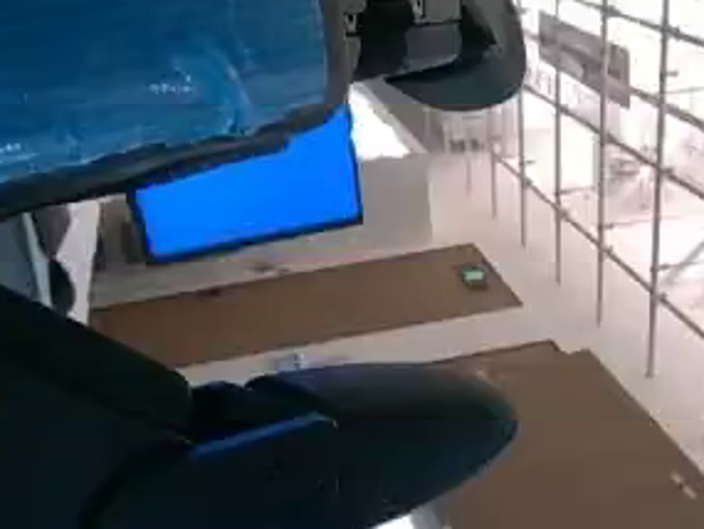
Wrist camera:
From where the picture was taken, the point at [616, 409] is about 361 cm away.
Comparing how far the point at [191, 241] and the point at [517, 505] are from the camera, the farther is the point at [517, 505].
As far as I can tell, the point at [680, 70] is 405 cm from the camera.
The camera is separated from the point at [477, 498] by 319 cm.
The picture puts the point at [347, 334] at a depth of 444 cm.
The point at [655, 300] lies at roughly 424 cm from the camera.
